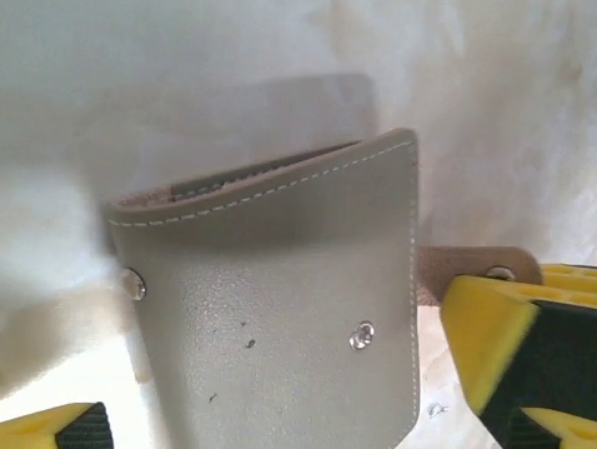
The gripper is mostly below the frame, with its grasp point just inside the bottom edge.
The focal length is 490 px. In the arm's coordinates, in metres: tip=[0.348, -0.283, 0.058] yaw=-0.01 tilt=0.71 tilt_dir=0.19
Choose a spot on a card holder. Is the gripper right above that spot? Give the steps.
Card holder: at (276, 360)
Going straight down, the gripper lands at: (233, 371)
Error right in the picture ~ 0.012 m
Error up in the picture ~ -0.002 m
Picture right, in the arm's axes = (cos(yaw), sin(yaw)) = (cos(-0.01), sin(-0.01)) = (1.000, -0.010)
Picture up, in the arm's axes = (-sin(yaw), cos(yaw)) = (0.010, 1.000)
Move = error right * picture right + error up * picture up = 0.012 * (1.000, -0.010) + (-0.002) * (0.010, 1.000) = (0.012, -0.002) m
Target = tip + move = (0.348, -0.283) + (0.012, -0.002) = (0.360, -0.285) m
Length of the move = sqrt(0.012**2 + (-0.002)**2) = 0.012 m
Lined up (within 0.02 m)? 0.012 < 0.02, so yes
